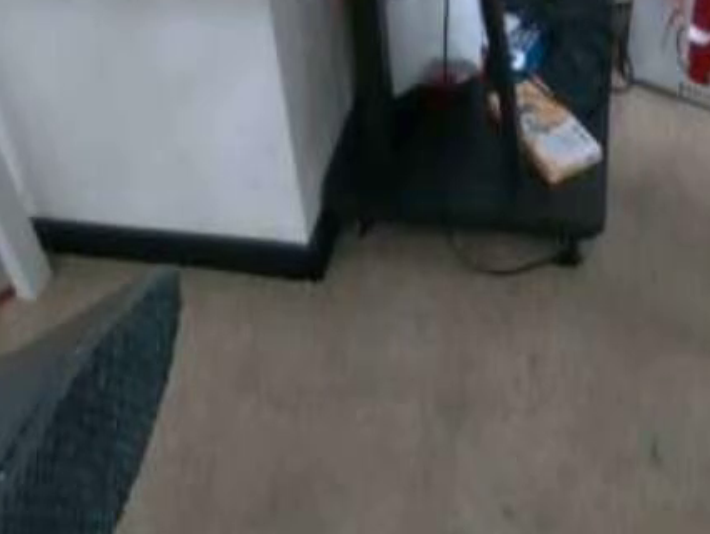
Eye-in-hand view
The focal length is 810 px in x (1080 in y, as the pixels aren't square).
Question: Estimate how far from the lens the spot at pixel (695, 139) is. In inches, please.
Answer: 50.5

Question: Which is farther away in this picture, the spot at pixel (640, 17) or the spot at pixel (517, 214)?
Answer: spot at pixel (640, 17)

Question: how much farther is the spot at pixel (365, 204) compared to the spot at pixel (644, 478)
In inches, please.
Answer: 10.1

Question: Camera distance of the spot at pixel (420, 282) in inches?
Answer: 45.3

Question: How far does the camera sit from the spot at pixel (460, 277) in inches?
Answer: 45.3

Question: How much distance lies between the spot at pixel (695, 139) and the spot at pixel (420, 282), point to point in inches?
Answer: 20.3

Question: I need the actual distance from the spot at pixel (644, 478) to the spot at pixel (640, 17), not the on-screen one. In inches, please.
Answer: 26.0

